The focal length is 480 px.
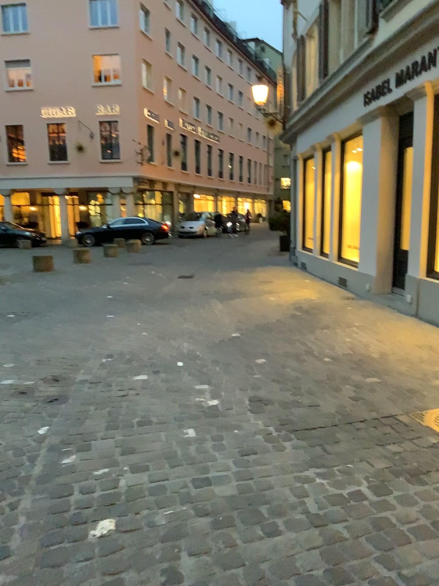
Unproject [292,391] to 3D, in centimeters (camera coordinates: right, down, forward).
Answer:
(54, 77, 355)

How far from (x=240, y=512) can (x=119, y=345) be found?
9.94 ft

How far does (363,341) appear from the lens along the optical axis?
475cm

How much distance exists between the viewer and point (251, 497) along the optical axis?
223cm

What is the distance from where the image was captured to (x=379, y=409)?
10.3ft

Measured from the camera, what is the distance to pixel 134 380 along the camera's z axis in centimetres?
390

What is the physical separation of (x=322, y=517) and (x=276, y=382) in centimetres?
171

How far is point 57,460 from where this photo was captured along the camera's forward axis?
263cm

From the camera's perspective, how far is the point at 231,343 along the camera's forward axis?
4.93m

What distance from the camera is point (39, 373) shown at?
162 inches

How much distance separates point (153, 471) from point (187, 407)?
86 centimetres

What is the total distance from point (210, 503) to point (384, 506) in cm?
77

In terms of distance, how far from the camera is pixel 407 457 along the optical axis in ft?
8.27

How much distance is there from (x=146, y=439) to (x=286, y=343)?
228 centimetres

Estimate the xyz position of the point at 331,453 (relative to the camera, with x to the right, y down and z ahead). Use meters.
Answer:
(0.61, 0.90, 2.61)

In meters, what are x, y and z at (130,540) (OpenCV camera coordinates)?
(-0.36, 1.03, 1.97)

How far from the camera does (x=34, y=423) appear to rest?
3.11m
